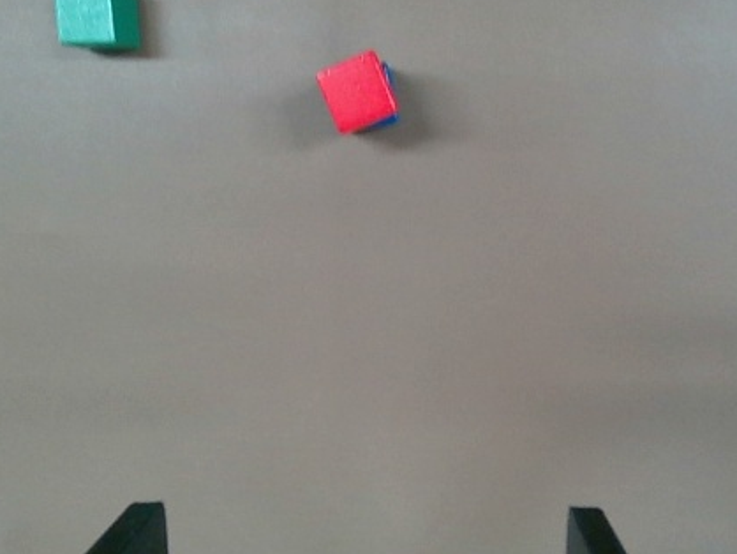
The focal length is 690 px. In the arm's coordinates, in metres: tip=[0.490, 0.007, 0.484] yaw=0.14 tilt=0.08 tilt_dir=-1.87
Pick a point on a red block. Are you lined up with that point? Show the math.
Red block: pixel (357, 92)
Where the gripper would land: (420, 240)
Offset right in the picture ≈ -0.046 m
Offset up in the picture ≈ 0.130 m
Picture right, in the arm's axes = (cos(yaw), sin(yaw)) = (cos(0.14), sin(0.14)) = (0.990, 0.140)
Picture up, in the arm's axes = (-sin(yaw), cos(yaw)) = (-0.140, 0.990)
Move = offset right × picture right + offset up × picture up = -0.046 × (0.990, 0.140) + 0.130 × (-0.140, 0.990) = (-0.064, 0.122) m
New position = tip + move = (0.490, 0.007) + (-0.064, 0.122) = (0.426, 0.129) m
Length of the move = √((-0.064)² + 0.122²) = 0.138 m
Lined up (within 0.02 m)? 0.138 ≥ 0.02, so no
